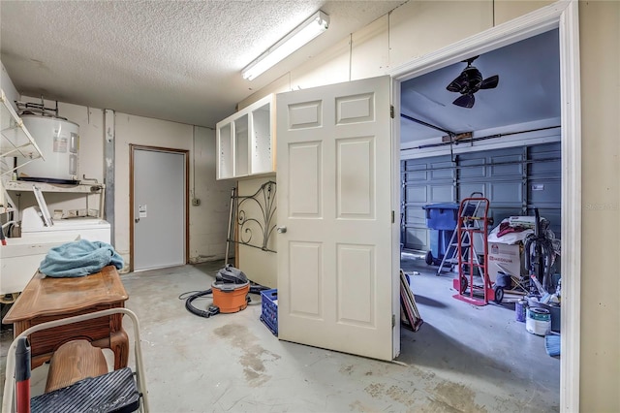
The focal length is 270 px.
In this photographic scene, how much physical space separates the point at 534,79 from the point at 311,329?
12.5 ft

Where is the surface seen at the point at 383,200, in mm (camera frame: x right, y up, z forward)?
(546, 47, 2039)

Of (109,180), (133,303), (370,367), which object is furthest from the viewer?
(109,180)

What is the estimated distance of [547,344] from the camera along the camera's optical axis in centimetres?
227

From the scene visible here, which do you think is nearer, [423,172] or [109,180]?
[109,180]

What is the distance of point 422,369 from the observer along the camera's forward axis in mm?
1983

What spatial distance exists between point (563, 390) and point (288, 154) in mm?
2270

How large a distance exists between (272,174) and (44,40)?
243 centimetres

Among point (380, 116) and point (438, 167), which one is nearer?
point (380, 116)

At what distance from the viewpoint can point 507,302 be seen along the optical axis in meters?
3.32

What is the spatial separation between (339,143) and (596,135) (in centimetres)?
144

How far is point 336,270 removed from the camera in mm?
2207

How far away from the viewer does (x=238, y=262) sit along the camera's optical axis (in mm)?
4254

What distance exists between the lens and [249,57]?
9.39ft

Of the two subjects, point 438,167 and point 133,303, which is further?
point 438,167

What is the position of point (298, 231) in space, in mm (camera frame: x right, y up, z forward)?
(-96, -212, 2344)

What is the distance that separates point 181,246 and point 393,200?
4.42m

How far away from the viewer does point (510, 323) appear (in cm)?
276

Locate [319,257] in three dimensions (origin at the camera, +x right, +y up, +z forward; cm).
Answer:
(8, -42, 227)

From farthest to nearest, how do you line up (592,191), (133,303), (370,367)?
(133,303), (370,367), (592,191)

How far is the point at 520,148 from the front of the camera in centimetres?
518

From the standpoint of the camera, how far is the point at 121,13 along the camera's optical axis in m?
2.15

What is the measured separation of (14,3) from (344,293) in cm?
332
